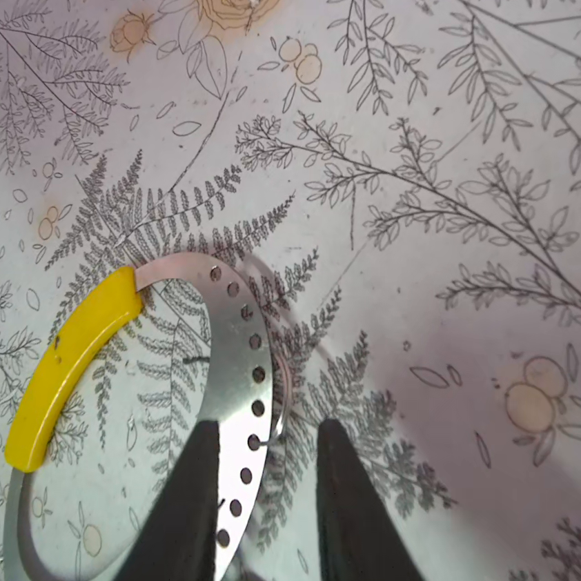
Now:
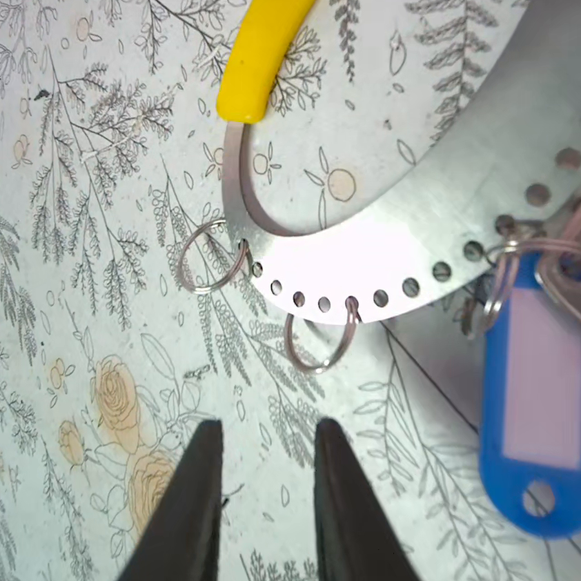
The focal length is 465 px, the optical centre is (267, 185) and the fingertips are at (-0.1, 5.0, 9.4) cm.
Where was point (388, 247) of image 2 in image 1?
out of view
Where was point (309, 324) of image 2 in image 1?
out of view
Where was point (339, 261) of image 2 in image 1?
out of view
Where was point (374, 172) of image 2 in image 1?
[114, 533]
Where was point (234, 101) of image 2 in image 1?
[16, 450]
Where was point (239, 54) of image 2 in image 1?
[25, 408]
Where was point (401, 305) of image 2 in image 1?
out of view
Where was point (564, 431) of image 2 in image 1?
out of view
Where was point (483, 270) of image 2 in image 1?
out of view
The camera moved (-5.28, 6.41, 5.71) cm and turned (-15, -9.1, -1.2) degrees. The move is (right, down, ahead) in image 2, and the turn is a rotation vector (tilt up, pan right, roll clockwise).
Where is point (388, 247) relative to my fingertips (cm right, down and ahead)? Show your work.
Match in image 1: out of view, so can't triangulate
Estimated depth ≈ 11.1 cm
Right of the camera = (x − centre x) × depth ÷ focal length = (388 − 267) × 11.1 ÷ 465 = 2.9 cm
Down from the camera = (y − centre y) × depth ÷ focal length = (247 − 185) × 11.1 ÷ 465 = 1.5 cm
Offset = (right, down, depth) − fingertips = (2.9, 1.5, 11.1) − (-0.1, 5.0, 9.4) = (3.0, -3.5, 1.7) cm
Between the fingers? no
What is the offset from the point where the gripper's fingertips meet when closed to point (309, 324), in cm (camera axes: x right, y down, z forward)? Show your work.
Match in image 1: out of view, so can't triangulate
Estimated depth ≈ 13.1 cm
Right of the camera ≈ 1.2 cm
Down from the camera ≈ 3.7 cm
Offset = (right, down, depth) − fingertips = (1.2, 3.7, 13.1) − (-0.1, 5.0, 9.4) = (1.3, -1.3, 3.7) cm
Between the fingers? no
